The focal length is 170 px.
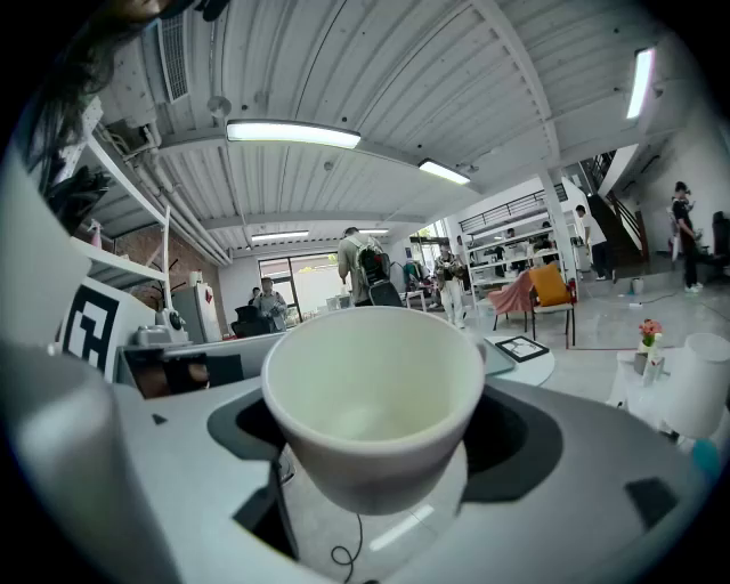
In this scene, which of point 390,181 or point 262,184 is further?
point 390,181

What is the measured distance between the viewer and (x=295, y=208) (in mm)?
2996

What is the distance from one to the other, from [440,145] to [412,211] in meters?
2.31

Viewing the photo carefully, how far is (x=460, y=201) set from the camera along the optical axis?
383.0 cm

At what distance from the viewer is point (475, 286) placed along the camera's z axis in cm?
373.6

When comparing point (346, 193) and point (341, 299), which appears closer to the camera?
point (341, 299)

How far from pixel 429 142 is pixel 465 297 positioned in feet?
12.82

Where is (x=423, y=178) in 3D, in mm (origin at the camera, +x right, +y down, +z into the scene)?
(999, -2082, 2814)

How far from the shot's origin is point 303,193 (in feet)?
8.60

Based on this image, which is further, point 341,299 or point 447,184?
point 447,184

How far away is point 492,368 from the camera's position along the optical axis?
52.0 cm

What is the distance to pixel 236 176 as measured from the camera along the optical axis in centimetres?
171.3

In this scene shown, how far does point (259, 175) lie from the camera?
1870 mm

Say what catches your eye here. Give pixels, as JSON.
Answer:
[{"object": "cup", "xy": [373, 394]}]

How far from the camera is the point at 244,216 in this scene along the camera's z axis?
104.91 inches

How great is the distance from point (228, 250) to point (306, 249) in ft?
7.24

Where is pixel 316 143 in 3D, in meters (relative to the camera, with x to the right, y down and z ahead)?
(-0.513, -1.407, 1.315)

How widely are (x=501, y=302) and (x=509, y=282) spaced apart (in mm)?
1521
